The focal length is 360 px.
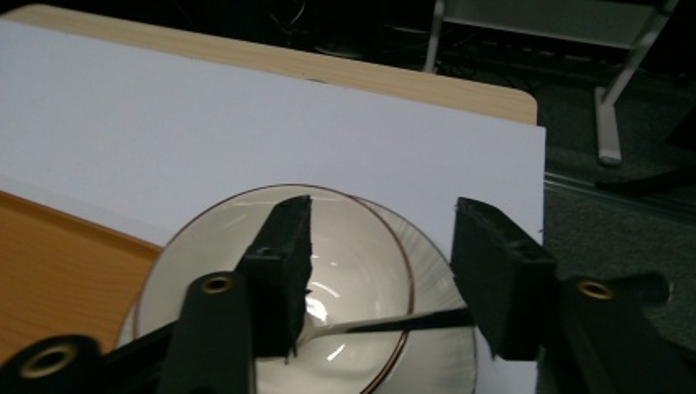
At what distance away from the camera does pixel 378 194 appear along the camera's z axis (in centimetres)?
27.6

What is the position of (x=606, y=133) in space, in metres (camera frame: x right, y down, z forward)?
(0.982, -0.239, 1.342)

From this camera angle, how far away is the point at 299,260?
0.265ft

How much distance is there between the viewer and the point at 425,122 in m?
0.34

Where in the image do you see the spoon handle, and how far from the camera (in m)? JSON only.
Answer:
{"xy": [386, 324], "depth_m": 0.144}

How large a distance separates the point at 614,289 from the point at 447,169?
23.3cm

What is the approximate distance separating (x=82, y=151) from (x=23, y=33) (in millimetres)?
308

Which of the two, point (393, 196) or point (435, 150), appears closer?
point (393, 196)

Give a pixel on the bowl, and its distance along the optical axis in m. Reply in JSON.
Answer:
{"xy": [361, 263], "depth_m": 0.179}

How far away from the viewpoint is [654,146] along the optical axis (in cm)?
133.7

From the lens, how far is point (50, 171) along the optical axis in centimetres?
30.3

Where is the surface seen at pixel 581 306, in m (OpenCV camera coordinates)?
(0.040, 0.019, 0.061)

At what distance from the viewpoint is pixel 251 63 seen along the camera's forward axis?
45.6cm

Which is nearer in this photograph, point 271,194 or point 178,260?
point 178,260

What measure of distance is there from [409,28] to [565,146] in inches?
38.58

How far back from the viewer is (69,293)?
22.4 cm

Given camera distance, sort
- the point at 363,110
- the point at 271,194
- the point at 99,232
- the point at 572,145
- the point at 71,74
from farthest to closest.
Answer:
the point at 572,145 > the point at 71,74 > the point at 363,110 > the point at 99,232 > the point at 271,194

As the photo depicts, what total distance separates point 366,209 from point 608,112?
166.6 centimetres

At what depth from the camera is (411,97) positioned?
0.40 m
